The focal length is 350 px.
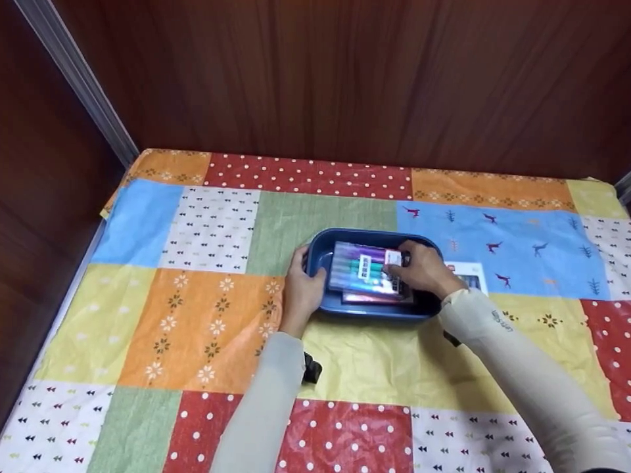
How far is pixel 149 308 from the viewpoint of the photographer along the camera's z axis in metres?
0.632

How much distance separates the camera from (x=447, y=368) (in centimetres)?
58.1

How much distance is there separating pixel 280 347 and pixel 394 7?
53.8 cm

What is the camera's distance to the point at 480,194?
784 mm

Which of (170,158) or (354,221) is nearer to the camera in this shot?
(354,221)

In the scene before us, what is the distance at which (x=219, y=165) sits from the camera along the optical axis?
816mm

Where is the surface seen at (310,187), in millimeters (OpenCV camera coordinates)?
(-11, -111, 787)

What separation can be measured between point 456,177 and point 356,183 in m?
0.240

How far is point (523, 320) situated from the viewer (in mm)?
635

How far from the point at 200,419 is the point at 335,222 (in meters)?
0.433

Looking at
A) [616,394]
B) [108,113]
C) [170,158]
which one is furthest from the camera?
[170,158]

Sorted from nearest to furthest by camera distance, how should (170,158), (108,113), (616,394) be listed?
(616,394) < (108,113) < (170,158)

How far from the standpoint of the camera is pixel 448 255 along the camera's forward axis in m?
0.697

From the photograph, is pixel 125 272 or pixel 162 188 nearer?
pixel 125 272

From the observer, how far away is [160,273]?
0.667 meters

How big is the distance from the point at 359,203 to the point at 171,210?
1.333 ft

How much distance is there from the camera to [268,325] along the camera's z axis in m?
0.617

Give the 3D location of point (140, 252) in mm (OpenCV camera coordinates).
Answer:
(-343, 32, 687)

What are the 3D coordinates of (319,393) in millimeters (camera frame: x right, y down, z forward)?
(8, 257, 562)

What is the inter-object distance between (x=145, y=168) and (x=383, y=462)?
0.747m

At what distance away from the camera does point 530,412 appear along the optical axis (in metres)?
0.398

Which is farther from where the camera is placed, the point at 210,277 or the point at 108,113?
the point at 108,113

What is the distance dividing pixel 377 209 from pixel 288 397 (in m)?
0.433
